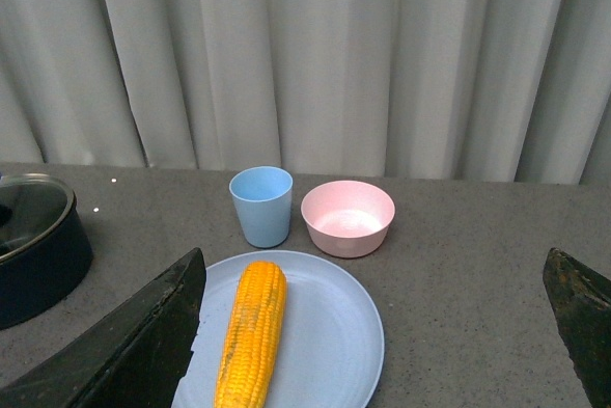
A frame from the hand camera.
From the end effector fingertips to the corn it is 12.3 in.
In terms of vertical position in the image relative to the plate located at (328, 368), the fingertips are further up.
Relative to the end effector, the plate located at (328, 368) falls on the left.
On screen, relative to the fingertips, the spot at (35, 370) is lower.
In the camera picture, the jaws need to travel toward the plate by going down.
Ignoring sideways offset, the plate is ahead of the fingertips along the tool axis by 6.3 in.
